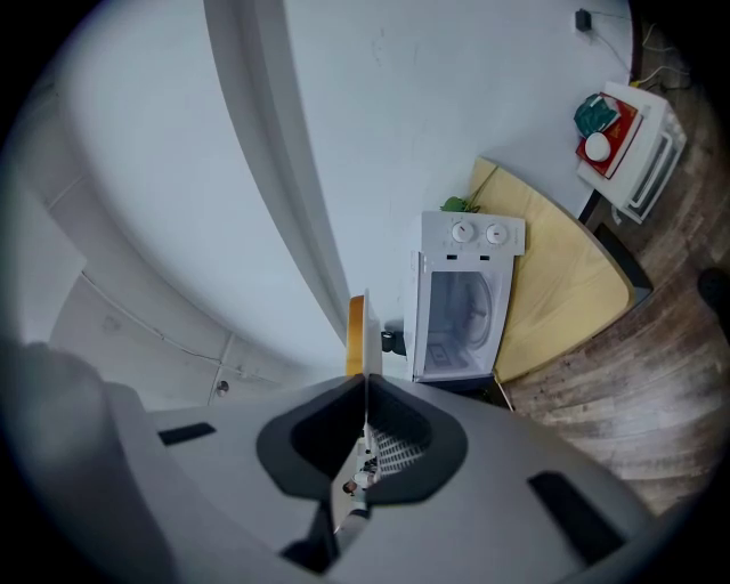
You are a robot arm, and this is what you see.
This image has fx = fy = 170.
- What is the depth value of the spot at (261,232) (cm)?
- 63.3 cm
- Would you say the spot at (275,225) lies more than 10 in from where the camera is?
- Yes
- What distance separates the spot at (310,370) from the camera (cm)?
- 320.3 cm
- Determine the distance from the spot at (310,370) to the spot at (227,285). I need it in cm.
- 272.9 cm
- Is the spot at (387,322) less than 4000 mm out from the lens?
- Yes
